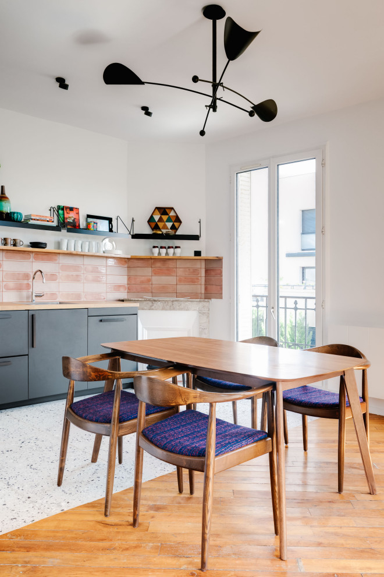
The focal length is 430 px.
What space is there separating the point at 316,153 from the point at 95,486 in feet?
11.7

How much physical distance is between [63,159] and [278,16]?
279 centimetres

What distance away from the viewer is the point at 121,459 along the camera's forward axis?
2.62 meters

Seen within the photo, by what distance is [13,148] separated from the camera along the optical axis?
427 centimetres

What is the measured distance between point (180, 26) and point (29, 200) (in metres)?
2.40

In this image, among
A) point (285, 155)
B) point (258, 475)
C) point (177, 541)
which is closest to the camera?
point (177, 541)

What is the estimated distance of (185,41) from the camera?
2961 mm

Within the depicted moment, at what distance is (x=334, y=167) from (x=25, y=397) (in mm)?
3574

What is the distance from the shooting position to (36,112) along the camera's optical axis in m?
4.29

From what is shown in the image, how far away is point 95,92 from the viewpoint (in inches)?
149

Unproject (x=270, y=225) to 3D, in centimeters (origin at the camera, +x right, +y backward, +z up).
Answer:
(84, -458, 67)

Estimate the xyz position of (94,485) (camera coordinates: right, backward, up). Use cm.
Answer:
(-53, -233, -108)

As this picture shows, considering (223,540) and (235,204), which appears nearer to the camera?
(223,540)

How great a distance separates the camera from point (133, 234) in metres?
5.07

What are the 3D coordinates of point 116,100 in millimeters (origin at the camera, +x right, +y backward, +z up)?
(-704, -3947, 1741)

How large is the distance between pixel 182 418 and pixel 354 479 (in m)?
1.15

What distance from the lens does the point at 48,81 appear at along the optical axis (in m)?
3.60

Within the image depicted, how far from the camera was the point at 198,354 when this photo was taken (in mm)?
2352

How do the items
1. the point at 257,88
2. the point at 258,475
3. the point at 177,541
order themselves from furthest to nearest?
the point at 257,88
the point at 258,475
the point at 177,541

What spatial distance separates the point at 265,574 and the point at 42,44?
3.41 meters

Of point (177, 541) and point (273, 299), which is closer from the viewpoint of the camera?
point (177, 541)

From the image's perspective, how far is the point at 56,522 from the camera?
196 cm
